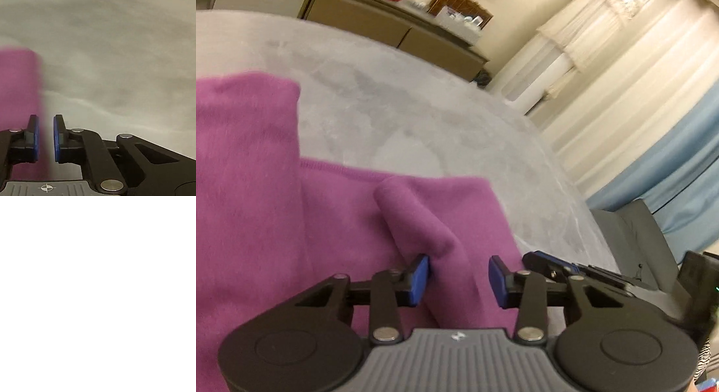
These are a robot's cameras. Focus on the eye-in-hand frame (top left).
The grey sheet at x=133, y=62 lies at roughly 0.298 metres from the camera.
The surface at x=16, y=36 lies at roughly 0.330 metres from the camera.
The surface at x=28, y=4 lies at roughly 0.405 metres from the camera.
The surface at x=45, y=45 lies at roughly 0.315 metres from the camera.
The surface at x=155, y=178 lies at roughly 0.070 metres from the camera.
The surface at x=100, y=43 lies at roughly 0.322 metres from the camera.
